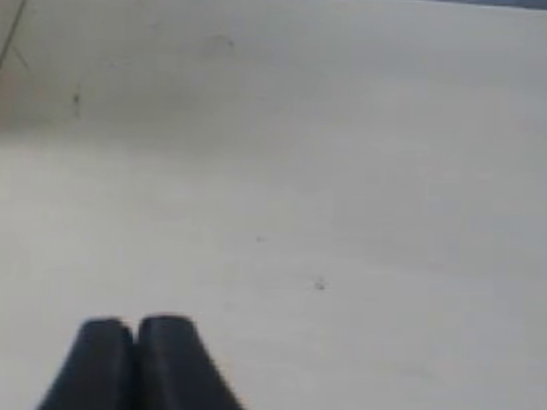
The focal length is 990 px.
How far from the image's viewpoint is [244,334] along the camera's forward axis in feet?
1.315

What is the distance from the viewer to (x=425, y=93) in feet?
1.925

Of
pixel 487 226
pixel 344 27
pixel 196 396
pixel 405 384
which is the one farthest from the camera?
pixel 344 27

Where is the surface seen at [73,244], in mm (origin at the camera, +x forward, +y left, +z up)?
(433, 88, -18)

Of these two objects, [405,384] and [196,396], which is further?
[405,384]

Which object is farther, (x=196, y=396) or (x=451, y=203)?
(x=451, y=203)

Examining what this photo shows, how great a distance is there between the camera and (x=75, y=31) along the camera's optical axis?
604mm

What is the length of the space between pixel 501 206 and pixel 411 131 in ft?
0.235

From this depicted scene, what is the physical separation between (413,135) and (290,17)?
15.3cm

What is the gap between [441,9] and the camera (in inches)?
27.24

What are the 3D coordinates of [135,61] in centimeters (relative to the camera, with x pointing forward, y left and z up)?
(58.0, 8.1, 8.5)

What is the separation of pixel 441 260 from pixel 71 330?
0.169 meters

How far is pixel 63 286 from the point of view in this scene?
40.9 centimetres

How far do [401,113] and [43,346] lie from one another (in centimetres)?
26.5

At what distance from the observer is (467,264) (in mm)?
457

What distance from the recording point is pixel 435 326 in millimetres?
420

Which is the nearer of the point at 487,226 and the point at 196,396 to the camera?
the point at 196,396

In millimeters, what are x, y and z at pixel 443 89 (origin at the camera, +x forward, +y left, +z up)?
(594, -98, 68)

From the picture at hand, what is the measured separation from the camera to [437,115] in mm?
566

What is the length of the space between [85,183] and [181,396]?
1.262 feet

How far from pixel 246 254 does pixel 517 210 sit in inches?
5.51

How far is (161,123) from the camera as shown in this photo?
526mm

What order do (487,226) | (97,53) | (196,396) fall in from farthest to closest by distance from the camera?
(97,53)
(487,226)
(196,396)
